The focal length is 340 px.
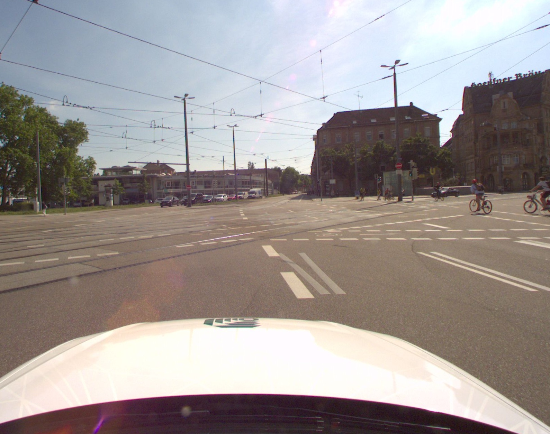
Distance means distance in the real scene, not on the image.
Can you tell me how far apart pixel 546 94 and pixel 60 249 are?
10177 centimetres

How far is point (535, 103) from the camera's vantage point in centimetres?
8310

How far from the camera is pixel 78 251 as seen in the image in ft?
28.6

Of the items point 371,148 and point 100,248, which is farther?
point 371,148

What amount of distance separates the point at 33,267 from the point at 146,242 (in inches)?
147

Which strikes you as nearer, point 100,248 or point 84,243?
point 100,248

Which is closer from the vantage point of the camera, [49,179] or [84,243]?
[84,243]

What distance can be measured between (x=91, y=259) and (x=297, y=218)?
39.7 ft

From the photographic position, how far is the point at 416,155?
66.1 m

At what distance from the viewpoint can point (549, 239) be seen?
413 inches

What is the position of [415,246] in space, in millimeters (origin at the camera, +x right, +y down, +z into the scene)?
(3533, 710, 9426)

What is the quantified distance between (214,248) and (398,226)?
7950 millimetres

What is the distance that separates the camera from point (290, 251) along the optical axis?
27.5 feet

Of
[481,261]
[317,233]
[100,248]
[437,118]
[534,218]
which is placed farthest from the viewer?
[437,118]

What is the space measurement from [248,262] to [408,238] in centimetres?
564

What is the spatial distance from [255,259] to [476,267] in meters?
4.17

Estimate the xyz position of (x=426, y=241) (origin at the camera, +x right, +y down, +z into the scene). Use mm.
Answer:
(4123, 634, 10188)

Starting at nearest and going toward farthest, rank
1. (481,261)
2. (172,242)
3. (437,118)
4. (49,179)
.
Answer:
(481,261), (172,242), (49,179), (437,118)

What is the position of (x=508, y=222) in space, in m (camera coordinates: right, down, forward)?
(9.04, 0.16, 14.85)

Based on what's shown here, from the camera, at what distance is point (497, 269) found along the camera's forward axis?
691 cm

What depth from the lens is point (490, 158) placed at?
80408 millimetres

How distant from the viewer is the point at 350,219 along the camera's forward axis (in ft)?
54.2

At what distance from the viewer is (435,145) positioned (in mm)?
68233
